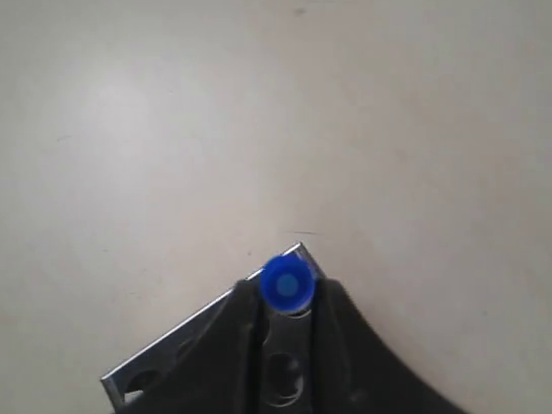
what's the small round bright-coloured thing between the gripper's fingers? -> a blue cap
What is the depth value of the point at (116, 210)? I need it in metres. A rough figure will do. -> 0.35
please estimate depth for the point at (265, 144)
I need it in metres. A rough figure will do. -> 0.35
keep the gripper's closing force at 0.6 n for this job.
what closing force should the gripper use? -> 0.6 n
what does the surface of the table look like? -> it's pale and mostly plain, with a few faint scuffs and dark marks.
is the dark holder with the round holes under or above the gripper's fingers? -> under
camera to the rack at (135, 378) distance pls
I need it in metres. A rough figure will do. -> 0.23
